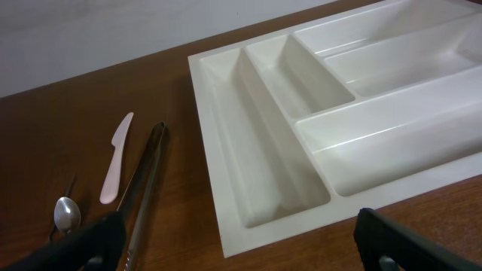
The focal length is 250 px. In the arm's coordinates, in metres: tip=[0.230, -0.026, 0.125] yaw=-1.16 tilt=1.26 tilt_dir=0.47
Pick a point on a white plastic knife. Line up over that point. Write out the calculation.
White plastic knife: at (109, 191)
Going straight down, the gripper lands: below the picture
Error right in the picture: about -0.185 m
Error up in the picture: about 0.118 m
Picture right, in the arm's axes = (cos(yaw), sin(yaw)) = (cos(-1.16), sin(-1.16)) = (0.399, -0.917)
Picture up, in the arm's axes = (-sin(yaw), cos(yaw)) = (0.917, 0.399)
Move = error right * picture right + error up * picture up = -0.185 * (0.399, -0.917) + 0.118 * (0.917, 0.399) = (0.034, 0.217) m
Target = tip + move = (0.230, -0.026) + (0.034, 0.217) = (0.264, 0.191) m
Distance to move = sqrt(0.034^2 + 0.217^2) = 0.220 m
Already lined up (within 0.02 m)? 0.220 >= 0.02, so no
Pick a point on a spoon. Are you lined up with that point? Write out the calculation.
Spoon: at (65, 211)
Going straight down, the gripper lands: below the picture
Error right in the picture: about -0.212 m
Error up in the picture: about 0.084 m
Picture right, in the arm's axes = (cos(yaw), sin(yaw)) = (cos(-1.16), sin(-1.16)) = (0.399, -0.917)
Picture up, in the arm's axes = (-sin(yaw), cos(yaw)) = (0.917, 0.399)
Move = error right * picture right + error up * picture up = -0.212 * (0.399, -0.917) + 0.084 * (0.917, 0.399) = (-0.008, 0.228) m
Target = tip + move = (0.230, -0.026) + (-0.008, 0.228) = (0.222, 0.202) m
Distance to move = sqrt((-0.008)^2 + 0.228^2) = 0.228 m
Lined up (within 0.02 m)? 0.228 >= 0.02, so no
